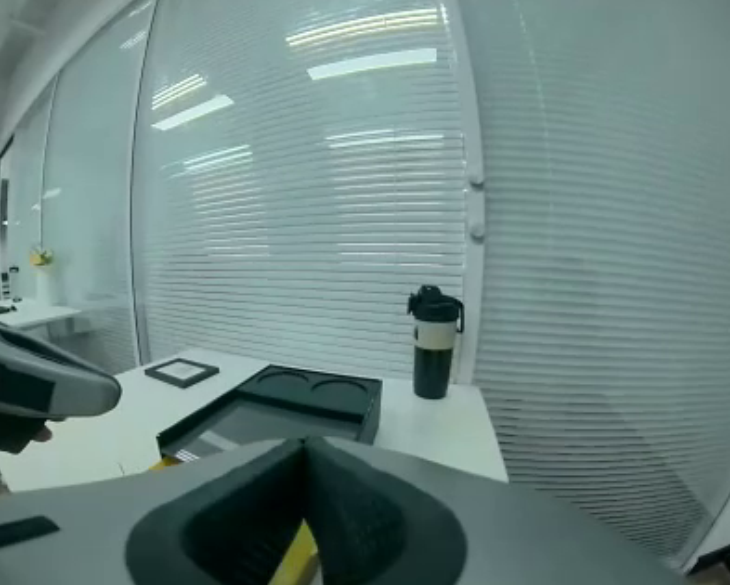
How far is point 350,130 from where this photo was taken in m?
0.586

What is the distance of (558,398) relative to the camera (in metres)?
0.554

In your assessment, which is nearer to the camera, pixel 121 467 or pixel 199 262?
pixel 121 467

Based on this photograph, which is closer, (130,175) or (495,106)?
(495,106)

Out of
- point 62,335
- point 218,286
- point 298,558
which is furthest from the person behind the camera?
point 62,335

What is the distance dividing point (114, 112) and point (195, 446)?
1.320 meters

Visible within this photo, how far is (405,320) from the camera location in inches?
23.96

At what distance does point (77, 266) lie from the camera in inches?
34.58

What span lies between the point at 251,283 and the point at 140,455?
481 mm

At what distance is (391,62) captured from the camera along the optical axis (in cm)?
54.6

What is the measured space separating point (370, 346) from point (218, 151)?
2.170 feet

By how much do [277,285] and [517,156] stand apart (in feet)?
1.986

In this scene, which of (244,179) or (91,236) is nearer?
(244,179)

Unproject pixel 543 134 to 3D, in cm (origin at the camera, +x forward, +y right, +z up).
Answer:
(50.9, 37.9, 32.1)

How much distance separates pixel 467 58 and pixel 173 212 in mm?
877

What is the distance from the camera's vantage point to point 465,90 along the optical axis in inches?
20.25

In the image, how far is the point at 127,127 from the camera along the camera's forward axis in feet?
2.393

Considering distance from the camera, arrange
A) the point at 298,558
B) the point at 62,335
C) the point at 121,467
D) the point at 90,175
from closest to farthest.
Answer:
the point at 298,558
the point at 121,467
the point at 90,175
the point at 62,335

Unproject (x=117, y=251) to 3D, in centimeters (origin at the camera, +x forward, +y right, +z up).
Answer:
(79.0, -90.3, 15.9)

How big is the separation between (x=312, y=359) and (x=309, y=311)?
0.396 feet

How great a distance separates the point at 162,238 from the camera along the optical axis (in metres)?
0.738

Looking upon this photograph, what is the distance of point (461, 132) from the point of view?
540 mm

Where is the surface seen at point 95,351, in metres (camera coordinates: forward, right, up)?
(0.904, -1.206, -0.274)
